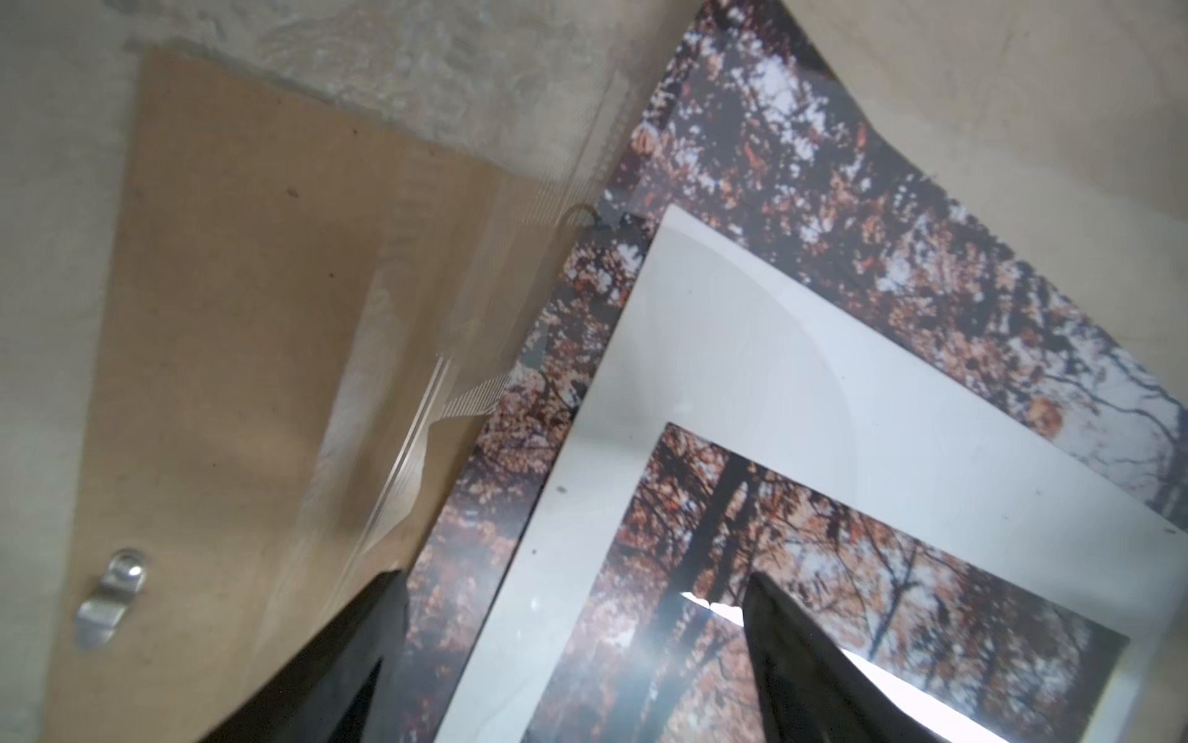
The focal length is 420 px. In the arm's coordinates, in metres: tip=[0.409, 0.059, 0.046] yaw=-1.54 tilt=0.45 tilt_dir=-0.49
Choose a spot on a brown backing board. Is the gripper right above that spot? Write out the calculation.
Brown backing board: pixel (257, 322)
Going straight down, the gripper lands at: (552, 545)
Error right in the image ≈ -0.068 m
Error up in the image ≈ 0.059 m
Image right, in the arm's axes = (cos(yaw), sin(yaw)) = (cos(-1.54), sin(-1.54)) = (0.031, -1.000)
Image up, in the arm's axes = (-sin(yaw), cos(yaw)) = (1.000, 0.031)
Move = error right × image right + error up × image up = -0.068 × (0.031, -1.000) + 0.059 × (1.000, 0.031) = (0.057, 0.070) m
Goal = tip + move = (0.409, 0.059) + (0.057, 0.070) = (0.466, 0.129) m
Distance to move = √(0.057² + 0.070²) = 0.090 m
Lined up (within 0.02 m)? 0.090 ≥ 0.02, so no
